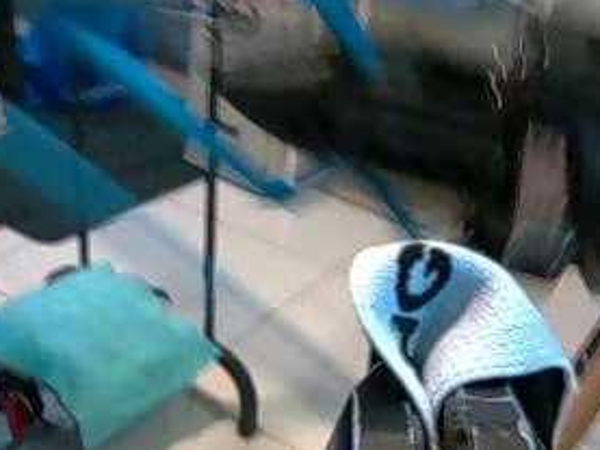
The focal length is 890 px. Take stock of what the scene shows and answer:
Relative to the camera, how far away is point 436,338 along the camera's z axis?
3.70 inches

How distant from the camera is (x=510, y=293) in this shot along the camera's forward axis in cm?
9.9

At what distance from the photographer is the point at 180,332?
51.78 inches

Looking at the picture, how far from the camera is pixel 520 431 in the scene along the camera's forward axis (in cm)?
8.2

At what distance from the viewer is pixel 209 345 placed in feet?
4.397

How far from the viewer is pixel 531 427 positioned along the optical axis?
0.087 meters

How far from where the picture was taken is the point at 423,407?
8.6cm

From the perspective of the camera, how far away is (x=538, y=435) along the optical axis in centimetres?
8.9
